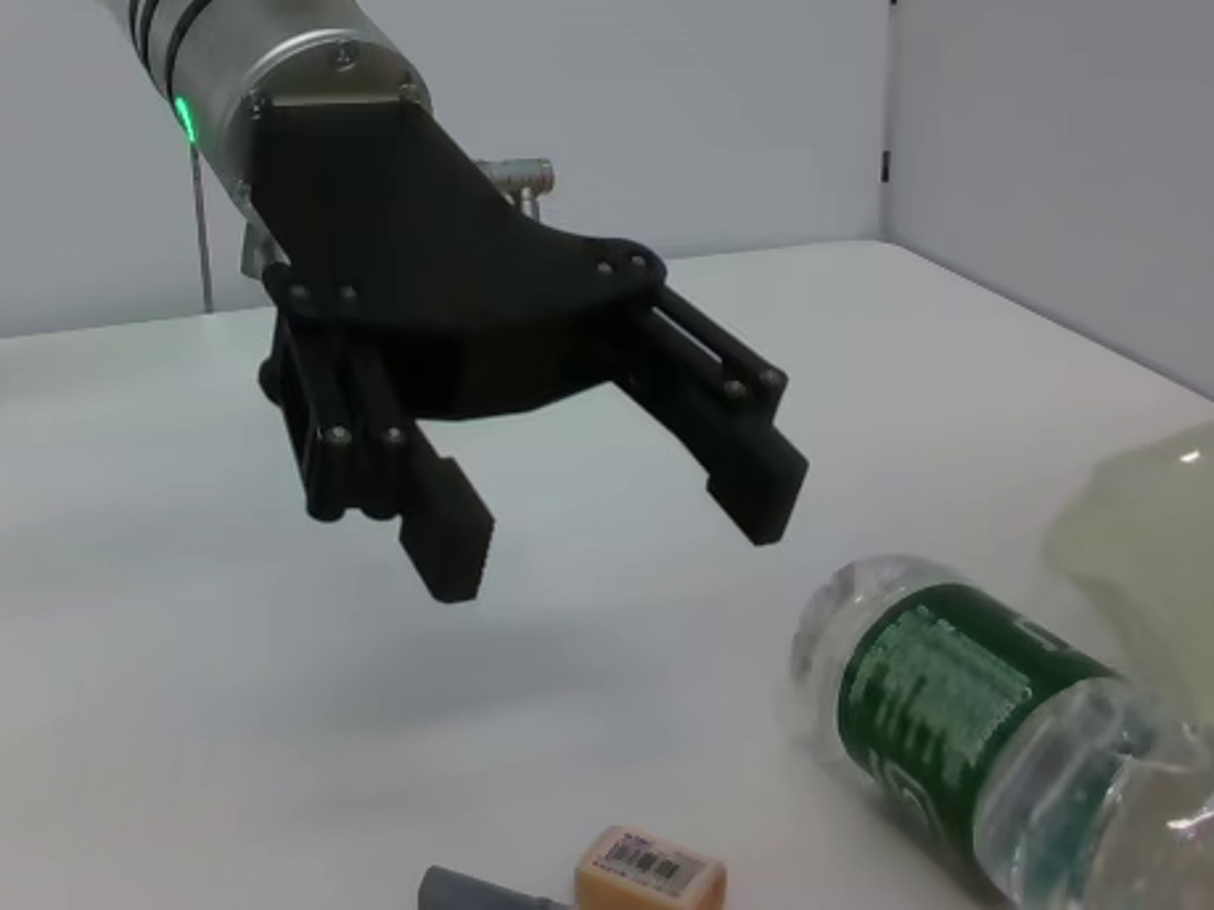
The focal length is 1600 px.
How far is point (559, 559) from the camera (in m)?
0.601
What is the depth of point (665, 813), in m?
0.452
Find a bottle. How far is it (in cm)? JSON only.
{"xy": [1038, 765], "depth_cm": 38.3}
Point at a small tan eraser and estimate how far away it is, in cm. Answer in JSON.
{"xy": [633, 871], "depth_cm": 40.9}
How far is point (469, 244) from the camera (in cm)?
37.0
